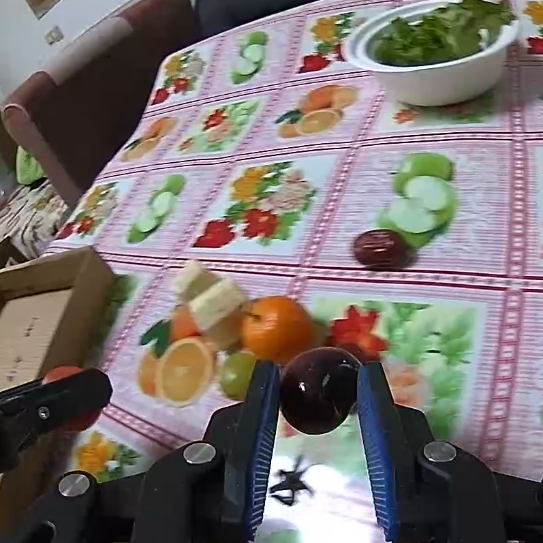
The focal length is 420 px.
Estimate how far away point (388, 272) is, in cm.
23.1
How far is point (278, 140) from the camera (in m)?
0.370
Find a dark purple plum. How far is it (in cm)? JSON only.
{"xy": [319, 391], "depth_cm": 11.9}
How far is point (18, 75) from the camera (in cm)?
226.0
